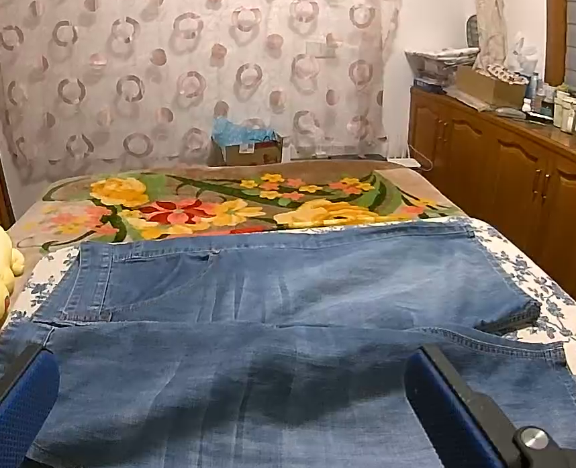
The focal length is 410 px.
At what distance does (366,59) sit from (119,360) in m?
2.21

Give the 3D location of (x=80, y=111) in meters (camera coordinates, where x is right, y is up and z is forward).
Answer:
(-1.082, 0.657, 1.945)

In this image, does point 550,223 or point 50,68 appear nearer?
point 550,223

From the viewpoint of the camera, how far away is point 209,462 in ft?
0.83

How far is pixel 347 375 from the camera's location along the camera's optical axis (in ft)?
1.00

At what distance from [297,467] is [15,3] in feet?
7.73

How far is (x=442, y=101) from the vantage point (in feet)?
6.69

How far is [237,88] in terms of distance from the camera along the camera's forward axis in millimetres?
2110

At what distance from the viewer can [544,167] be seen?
1.41 metres

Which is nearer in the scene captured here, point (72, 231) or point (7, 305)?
point (7, 305)

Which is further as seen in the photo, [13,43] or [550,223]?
[13,43]

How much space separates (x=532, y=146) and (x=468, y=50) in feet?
2.69

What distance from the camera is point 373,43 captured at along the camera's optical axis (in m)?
2.10

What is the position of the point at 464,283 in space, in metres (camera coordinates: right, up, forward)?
(0.218, -0.058, 0.476)

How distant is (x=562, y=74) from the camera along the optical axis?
64.12 inches

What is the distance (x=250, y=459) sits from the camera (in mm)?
260

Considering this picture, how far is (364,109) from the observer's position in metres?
2.27

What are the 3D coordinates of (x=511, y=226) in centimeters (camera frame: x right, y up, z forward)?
(99.1, 3.3, 165.4)

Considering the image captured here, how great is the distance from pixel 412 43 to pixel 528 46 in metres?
0.70

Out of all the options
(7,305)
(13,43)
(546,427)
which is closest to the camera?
(546,427)

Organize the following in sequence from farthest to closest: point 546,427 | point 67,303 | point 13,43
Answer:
point 13,43 → point 67,303 → point 546,427

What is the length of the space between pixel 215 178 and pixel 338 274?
109.5cm

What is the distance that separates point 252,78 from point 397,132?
91.9cm
